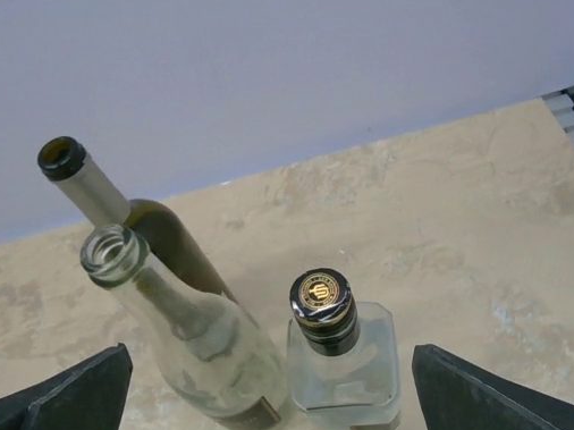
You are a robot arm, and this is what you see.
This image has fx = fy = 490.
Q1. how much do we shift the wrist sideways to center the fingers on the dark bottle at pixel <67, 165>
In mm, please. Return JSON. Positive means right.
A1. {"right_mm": -121}

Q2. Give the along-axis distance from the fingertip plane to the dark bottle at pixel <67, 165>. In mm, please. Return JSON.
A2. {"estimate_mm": 160}

